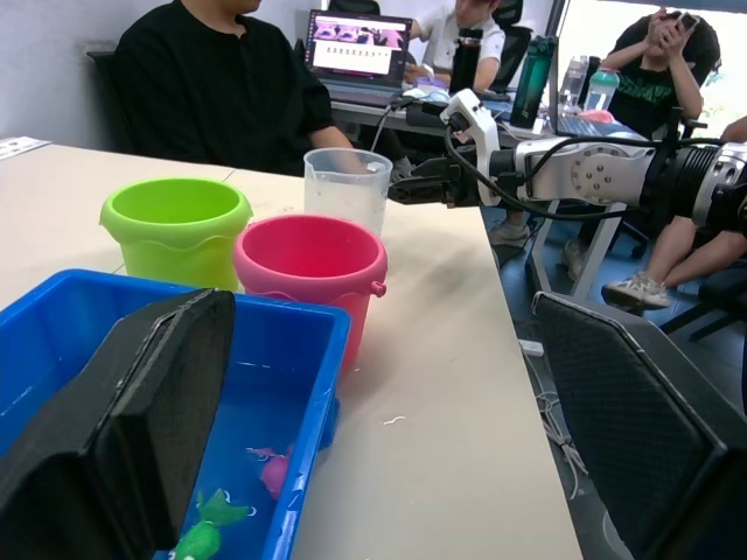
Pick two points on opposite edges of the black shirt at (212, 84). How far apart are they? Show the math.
Physical span ≈ 46.9 cm
Endpoints: (116, 72), (328, 99)
Apparent span = sqrt((328 - 116)^2 + (99 - 72)^2) = 214 px
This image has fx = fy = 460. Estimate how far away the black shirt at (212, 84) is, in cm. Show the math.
Distance = focal length * physical span / apparent span = 460 * 46.9 / 214 = 100.8 cm
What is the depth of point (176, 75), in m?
0.903
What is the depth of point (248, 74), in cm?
99.1
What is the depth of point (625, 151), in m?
0.390
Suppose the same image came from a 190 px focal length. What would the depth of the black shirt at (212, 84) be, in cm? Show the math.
Distance = focal length * physical span / apparent span = 190 * 46.9 / 214 = 41.6 cm
